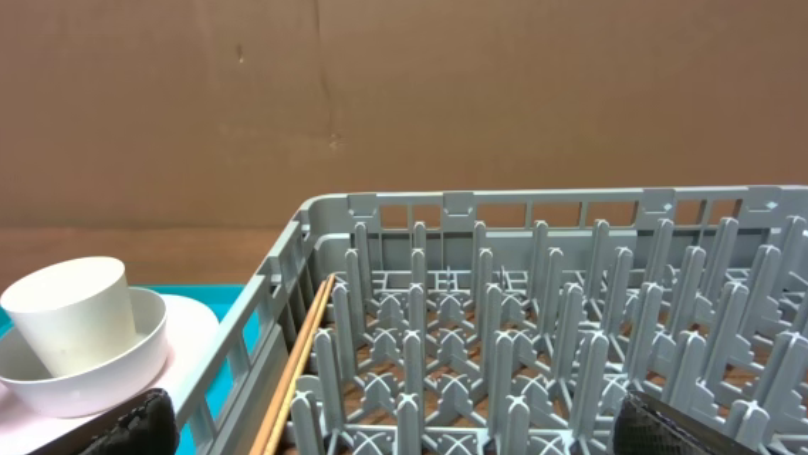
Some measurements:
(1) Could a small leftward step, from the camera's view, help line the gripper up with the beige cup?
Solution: yes
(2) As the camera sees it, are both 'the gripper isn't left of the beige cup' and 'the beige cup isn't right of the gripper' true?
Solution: yes
